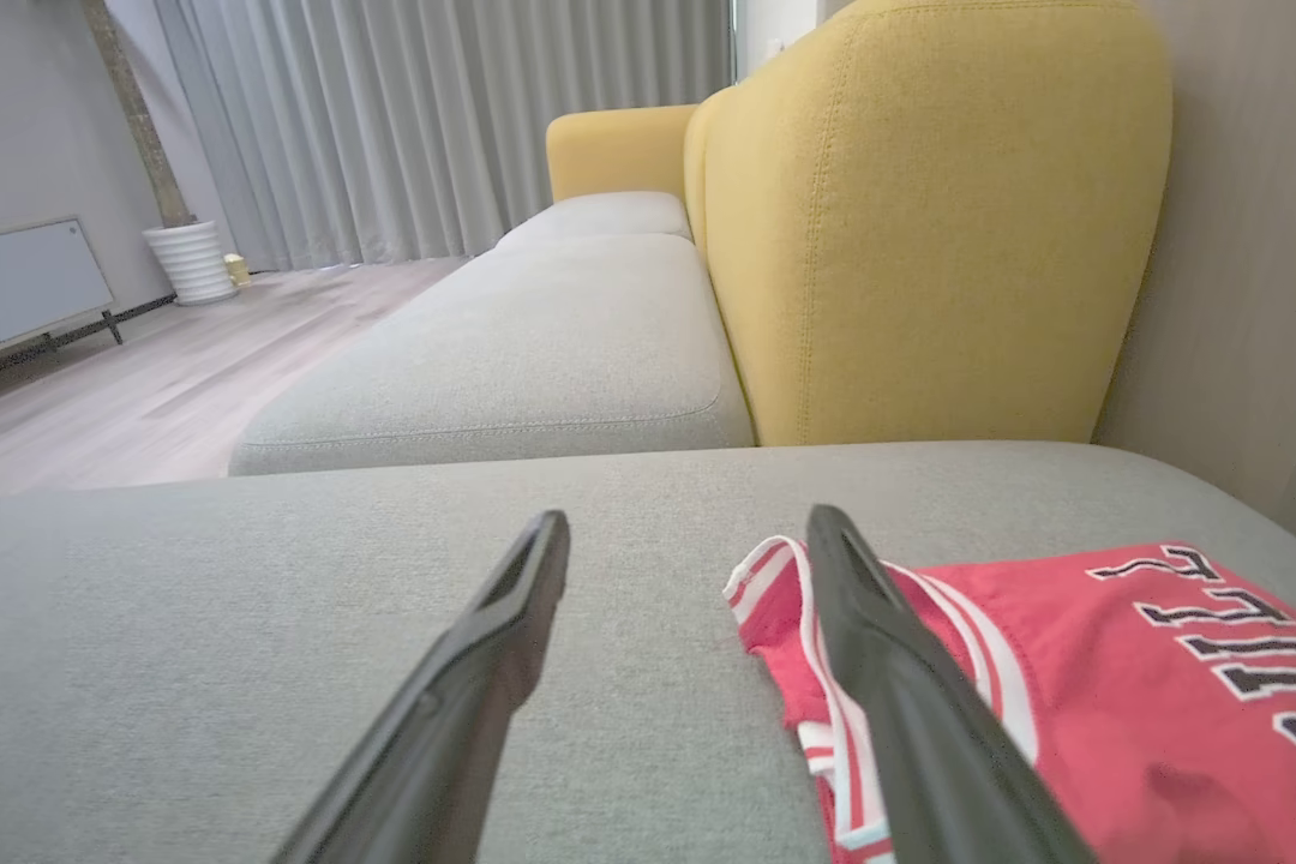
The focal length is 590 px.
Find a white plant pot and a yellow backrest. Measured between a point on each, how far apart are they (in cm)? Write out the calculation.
White plant pot: pixel (185, 247), depth ≈ 281.2 cm
Yellow backrest: pixel (937, 157), depth ≈ 42.9 cm
Gap in the image plane ≈ 276.7 cm
Depth gap = 281.2 - 42.9 = 238.3 cm
Total distance = √(gap in the image plane² + depth gap²) = √(276.7² + 238.3²) = 365.2 cm
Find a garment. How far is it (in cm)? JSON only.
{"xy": [1177, 700], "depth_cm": 18.0}
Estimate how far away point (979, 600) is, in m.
0.223
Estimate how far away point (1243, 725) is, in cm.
16.9
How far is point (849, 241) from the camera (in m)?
0.465
